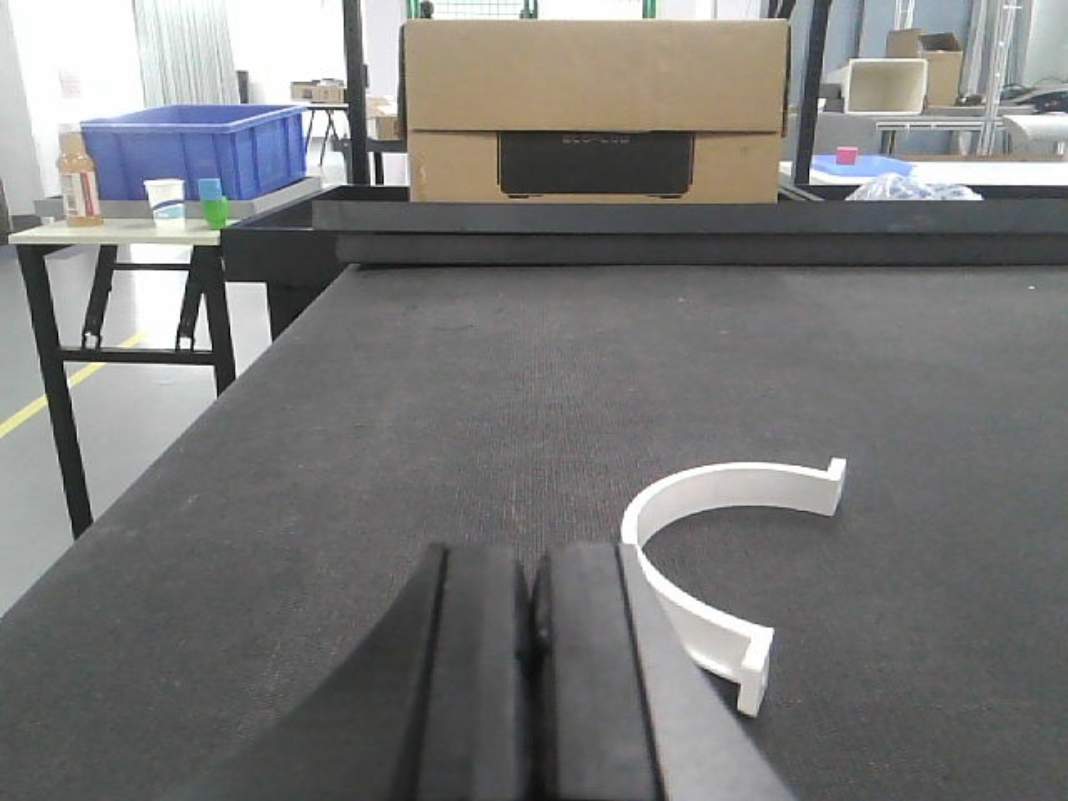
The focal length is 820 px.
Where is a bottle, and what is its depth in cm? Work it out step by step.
Pixel: (75, 167)
Edge pixels: (70, 128), (85, 225)
Span in the image = √((85 - 70)² + (225 - 128)²) = 98 px
Real span ≈ 17.1 cm
Depth = focal length × real span / span in the image = 820 × 17.1 / 98 = 143.1 cm
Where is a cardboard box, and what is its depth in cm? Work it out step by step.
Pixel: (528, 109)
Edge pixels: (408, 110), (781, 110)
Span in the image = 781 - 408 = 373 px
Real span ≈ 45.4 cm
Depth = focal length × real span / span in the image = 820 × 45.4 / 373 = 99.8 cm
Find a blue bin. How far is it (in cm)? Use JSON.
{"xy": [246, 146], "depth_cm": 160.9}
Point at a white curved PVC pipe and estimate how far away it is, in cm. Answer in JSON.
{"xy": [725, 643], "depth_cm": 32.9}
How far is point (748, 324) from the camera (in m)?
0.796
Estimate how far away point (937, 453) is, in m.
0.531
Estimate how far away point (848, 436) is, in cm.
55.6
